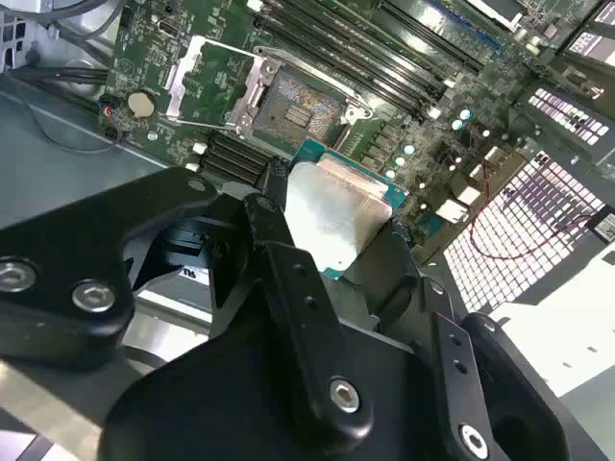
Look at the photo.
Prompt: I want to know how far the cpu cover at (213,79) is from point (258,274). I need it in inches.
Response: 9.7 inches

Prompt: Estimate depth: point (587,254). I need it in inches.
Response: 8.2 inches

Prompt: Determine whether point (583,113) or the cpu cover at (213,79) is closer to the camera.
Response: point (583,113)

